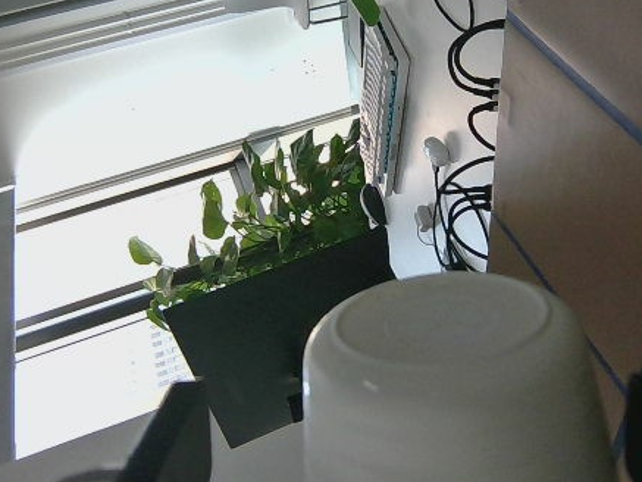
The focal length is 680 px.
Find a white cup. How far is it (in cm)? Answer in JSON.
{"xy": [450, 384], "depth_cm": 11.6}
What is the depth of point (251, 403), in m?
1.09
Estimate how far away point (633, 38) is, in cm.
42.4
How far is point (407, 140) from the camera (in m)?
1.20
